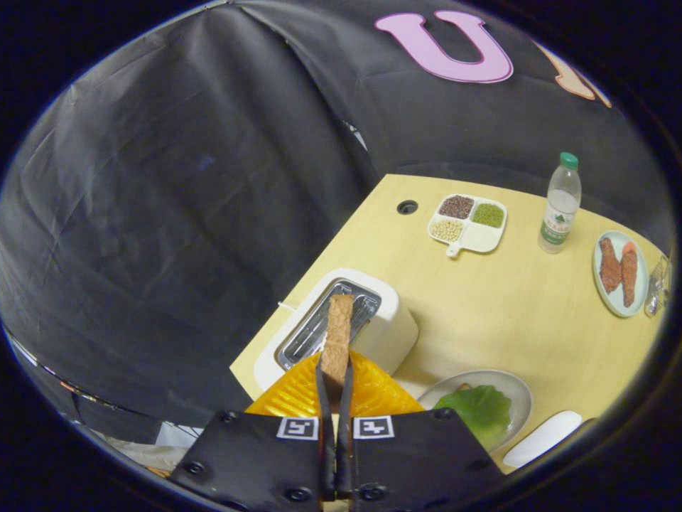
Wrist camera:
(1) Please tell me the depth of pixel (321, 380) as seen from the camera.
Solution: ~9.8 centimeters.
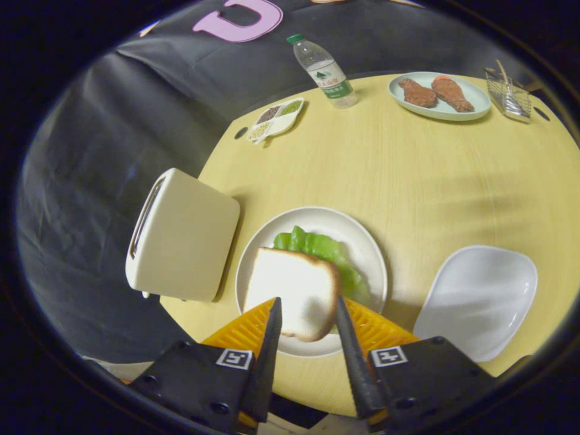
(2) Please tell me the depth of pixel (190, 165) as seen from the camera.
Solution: ~80.5 centimeters.
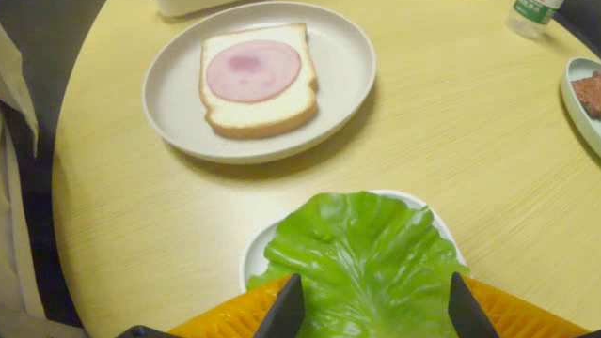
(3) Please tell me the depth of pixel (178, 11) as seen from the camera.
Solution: ~31.8 centimeters.
